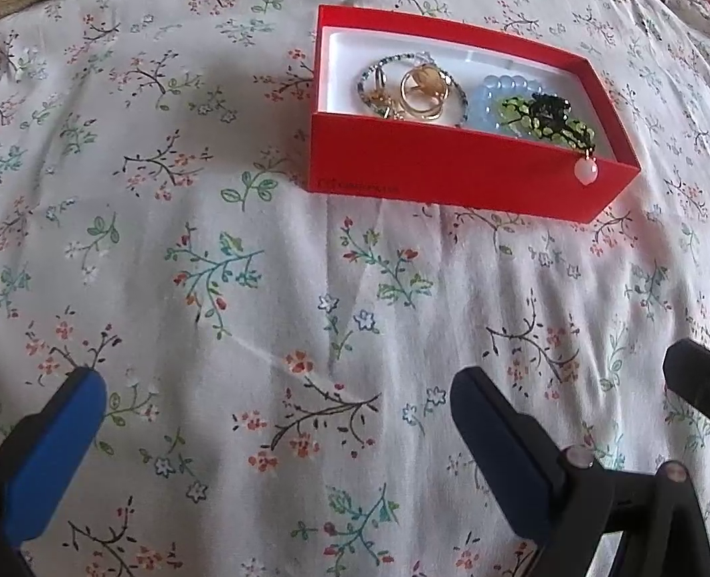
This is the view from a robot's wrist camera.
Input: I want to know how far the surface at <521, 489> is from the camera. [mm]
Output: 77 mm.
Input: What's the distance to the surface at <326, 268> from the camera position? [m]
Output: 0.190 m.
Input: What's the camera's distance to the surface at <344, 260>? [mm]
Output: 193 mm.
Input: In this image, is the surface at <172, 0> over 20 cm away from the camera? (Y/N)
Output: Y.
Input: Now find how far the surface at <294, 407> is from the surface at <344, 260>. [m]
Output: 0.071 m.
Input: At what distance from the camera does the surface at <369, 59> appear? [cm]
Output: 20.3 cm.
